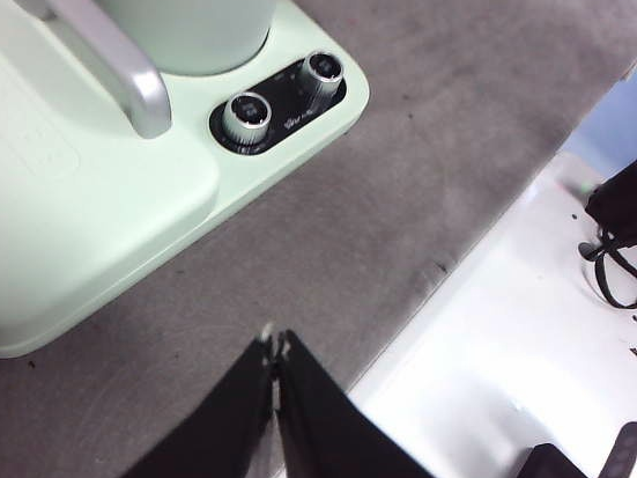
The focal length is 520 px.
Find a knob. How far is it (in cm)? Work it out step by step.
Pixel: (247, 112)
Endpoints: (239, 144), (253, 93)
Apparent size = √((253 − 239)² + (144 − 93)²) = 53 px
Real size ≈ 3.9 cm
Distance = focal length × real size / apparent size = 520 × 3.9 / 53 = 38.3 cm
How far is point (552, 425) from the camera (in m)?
0.402
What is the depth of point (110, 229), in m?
0.290
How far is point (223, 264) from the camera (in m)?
0.395
